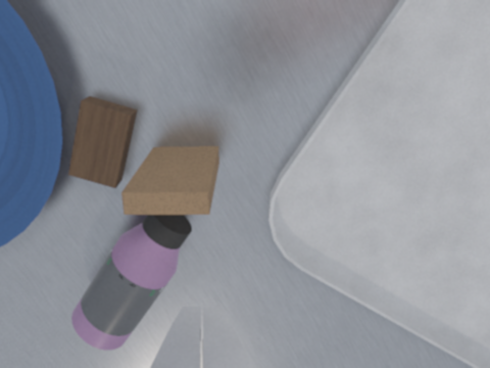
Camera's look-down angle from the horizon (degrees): 69°
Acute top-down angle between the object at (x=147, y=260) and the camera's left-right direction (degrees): 56°
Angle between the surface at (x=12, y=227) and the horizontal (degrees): 27°
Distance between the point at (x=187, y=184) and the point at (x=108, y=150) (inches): 3.1 inches
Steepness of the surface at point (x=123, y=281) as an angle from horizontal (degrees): 16°
